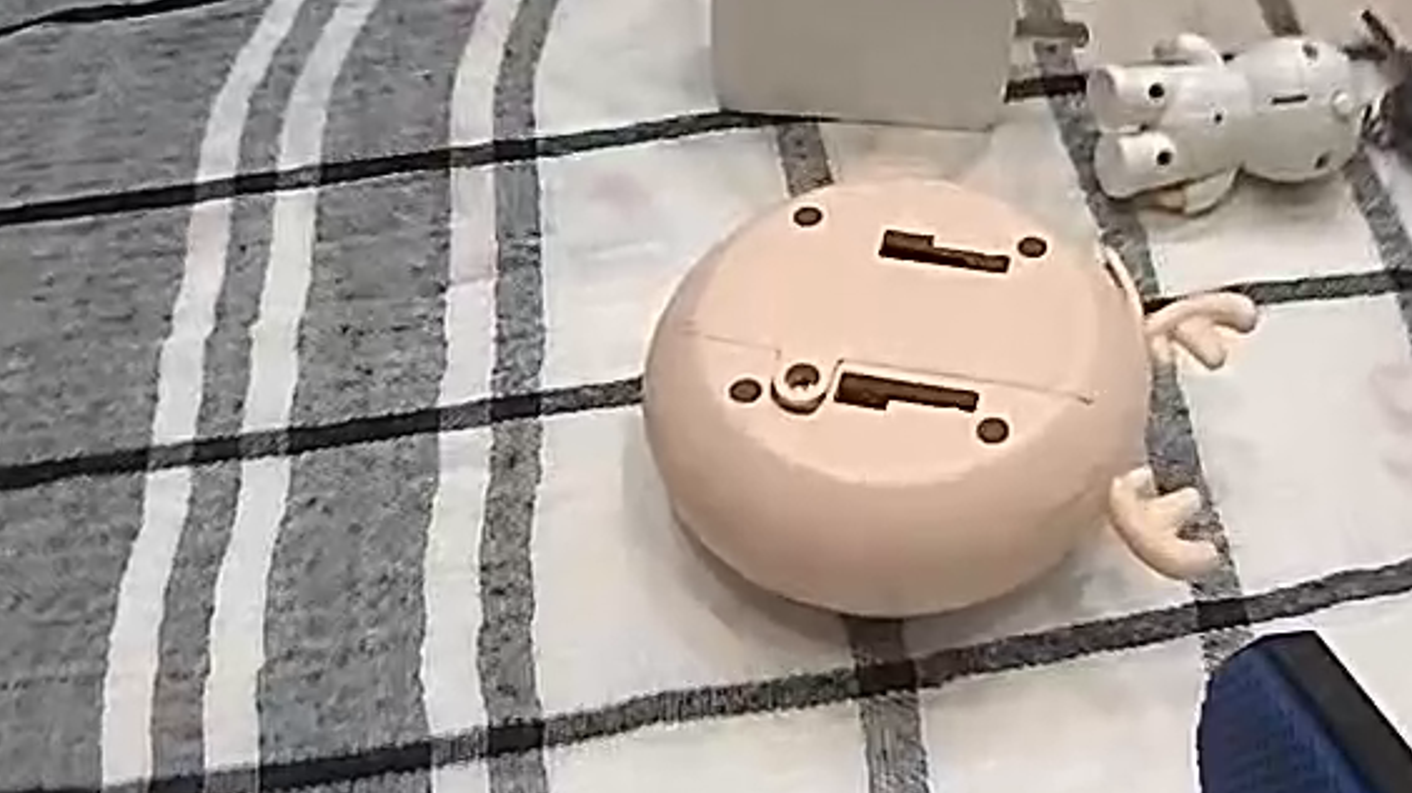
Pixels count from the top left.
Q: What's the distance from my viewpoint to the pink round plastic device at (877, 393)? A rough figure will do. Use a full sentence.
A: The depth of the pink round plastic device at (877, 393) is 20 cm.
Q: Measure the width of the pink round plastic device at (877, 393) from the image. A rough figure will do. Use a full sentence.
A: Measured across, the pink round plastic device at (877, 393) comes to 7 cm.
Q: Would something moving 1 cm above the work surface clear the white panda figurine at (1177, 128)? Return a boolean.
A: false
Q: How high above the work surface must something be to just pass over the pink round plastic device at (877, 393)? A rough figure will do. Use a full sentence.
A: The top of the pink round plastic device at (877, 393) is 4 cm above the work surface.
